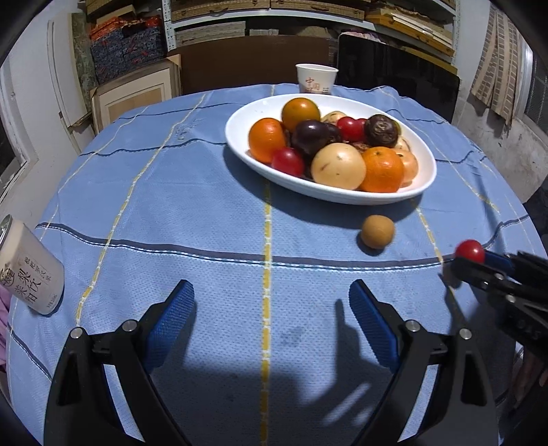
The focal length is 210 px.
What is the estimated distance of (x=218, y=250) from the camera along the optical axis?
155mm

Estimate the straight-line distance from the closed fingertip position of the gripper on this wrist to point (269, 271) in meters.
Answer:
0.01

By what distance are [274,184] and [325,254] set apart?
84mm

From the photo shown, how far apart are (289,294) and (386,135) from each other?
18.7 centimetres

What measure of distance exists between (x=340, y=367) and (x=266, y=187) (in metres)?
0.16

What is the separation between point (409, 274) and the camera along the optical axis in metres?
0.14

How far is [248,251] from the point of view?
0.15 metres

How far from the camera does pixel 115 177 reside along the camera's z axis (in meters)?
0.22

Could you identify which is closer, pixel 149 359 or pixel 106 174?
pixel 149 359

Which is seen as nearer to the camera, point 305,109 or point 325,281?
point 325,281

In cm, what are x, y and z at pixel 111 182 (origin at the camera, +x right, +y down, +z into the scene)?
(-20.7, -5.7, 21.2)

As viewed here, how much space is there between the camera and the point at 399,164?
0.498ft

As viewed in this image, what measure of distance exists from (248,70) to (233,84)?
0.12 metres

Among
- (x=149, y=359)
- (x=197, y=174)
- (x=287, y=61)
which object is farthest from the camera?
(x=287, y=61)

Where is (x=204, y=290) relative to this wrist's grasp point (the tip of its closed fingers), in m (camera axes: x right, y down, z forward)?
(-0.045, 0.009, 0.005)

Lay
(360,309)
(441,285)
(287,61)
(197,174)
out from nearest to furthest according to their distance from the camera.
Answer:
(360,309)
(441,285)
(197,174)
(287,61)

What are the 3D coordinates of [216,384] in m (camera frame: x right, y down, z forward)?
(-0.032, 0.094, 0.096)

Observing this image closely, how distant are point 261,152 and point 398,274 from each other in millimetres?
159

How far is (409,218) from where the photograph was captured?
0.17 metres

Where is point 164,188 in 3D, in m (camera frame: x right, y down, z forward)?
(-0.111, -0.039, 0.200)

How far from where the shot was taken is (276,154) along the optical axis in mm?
170

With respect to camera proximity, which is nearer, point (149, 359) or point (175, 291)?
point (149, 359)

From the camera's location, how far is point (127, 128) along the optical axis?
322 mm

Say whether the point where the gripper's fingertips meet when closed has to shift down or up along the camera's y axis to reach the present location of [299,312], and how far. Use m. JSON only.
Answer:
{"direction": "down", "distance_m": 0.020}

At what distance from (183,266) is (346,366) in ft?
0.43

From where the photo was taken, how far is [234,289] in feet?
0.45

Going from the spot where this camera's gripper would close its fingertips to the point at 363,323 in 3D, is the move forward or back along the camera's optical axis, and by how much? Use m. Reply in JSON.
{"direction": "back", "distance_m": 0.040}
